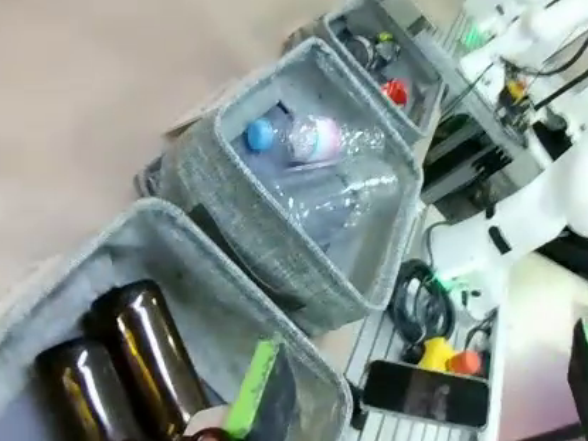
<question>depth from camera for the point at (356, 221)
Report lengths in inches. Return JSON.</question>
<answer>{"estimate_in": 24.0}</answer>
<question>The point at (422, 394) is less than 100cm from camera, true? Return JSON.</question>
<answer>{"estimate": true}</answer>
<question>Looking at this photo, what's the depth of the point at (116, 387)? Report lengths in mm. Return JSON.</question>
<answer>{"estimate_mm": 296}</answer>
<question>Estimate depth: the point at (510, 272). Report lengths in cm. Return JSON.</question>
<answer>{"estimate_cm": 108.2}</answer>
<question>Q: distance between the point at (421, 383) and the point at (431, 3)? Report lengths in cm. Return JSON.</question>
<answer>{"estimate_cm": 162.8}</answer>
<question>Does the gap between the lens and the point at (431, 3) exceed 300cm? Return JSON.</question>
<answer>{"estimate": false}</answer>
